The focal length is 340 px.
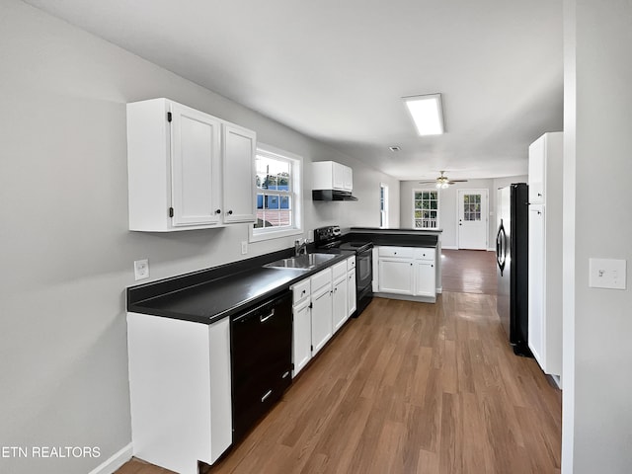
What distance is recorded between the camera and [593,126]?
1395mm

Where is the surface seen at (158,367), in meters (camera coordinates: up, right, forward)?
(-0.74, -0.89, 1.94)

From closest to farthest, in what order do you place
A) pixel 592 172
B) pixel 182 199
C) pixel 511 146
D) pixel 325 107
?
pixel 592 172 < pixel 182 199 < pixel 325 107 < pixel 511 146

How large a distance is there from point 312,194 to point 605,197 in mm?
3441

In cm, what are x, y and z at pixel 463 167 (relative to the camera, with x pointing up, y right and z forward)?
(158, 334, 773)

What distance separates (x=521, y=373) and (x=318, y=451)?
6.56ft

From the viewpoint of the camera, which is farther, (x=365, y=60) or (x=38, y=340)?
(x=365, y=60)

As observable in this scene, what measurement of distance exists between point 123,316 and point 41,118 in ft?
3.64

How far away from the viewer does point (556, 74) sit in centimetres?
241

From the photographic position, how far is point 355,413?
242 centimetres

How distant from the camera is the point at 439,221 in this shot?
11680mm

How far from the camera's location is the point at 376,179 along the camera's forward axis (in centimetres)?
847

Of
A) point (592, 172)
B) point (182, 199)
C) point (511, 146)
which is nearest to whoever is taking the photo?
point (592, 172)

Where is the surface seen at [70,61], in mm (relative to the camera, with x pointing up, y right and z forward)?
(887, -1242, 1729)

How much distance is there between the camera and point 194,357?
5.99 ft

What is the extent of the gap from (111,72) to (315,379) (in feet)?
8.61

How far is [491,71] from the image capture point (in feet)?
7.76

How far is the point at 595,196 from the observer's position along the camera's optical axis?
1.40 meters

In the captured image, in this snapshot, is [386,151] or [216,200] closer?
[216,200]

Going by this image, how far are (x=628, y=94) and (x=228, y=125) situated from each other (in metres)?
2.15

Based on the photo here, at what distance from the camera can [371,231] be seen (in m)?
5.96

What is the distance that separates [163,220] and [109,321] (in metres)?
0.64

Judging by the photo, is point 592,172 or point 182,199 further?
point 182,199
